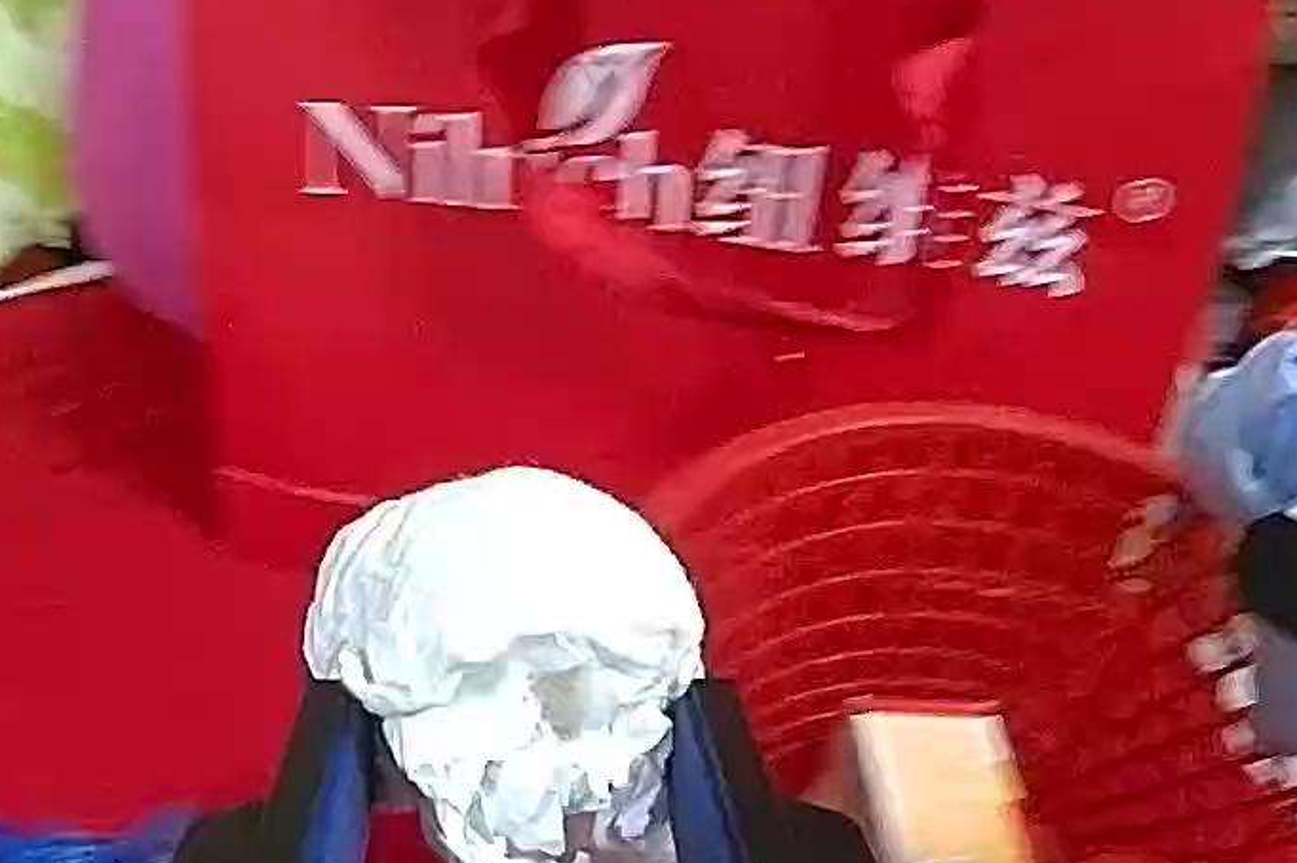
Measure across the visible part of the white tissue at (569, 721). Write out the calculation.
Physical size ≈ 3.5 cm
Opposite edges: (425, 824), (702, 627)
Apparent size = √((702 − 425)² + (824 − 627)²) = 340 px
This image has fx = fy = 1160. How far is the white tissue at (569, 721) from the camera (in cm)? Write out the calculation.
Depth = focal length × physical size / apparent size = 1160 × 3.5 / 340 = 11.9 cm
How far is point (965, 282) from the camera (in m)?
0.294
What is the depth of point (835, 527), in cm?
29.9
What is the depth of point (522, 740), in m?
0.113
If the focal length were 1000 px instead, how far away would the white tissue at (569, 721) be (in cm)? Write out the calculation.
Depth = focal length × physical size / apparent size = 1000 × 3.5 / 340 = 10.3 cm
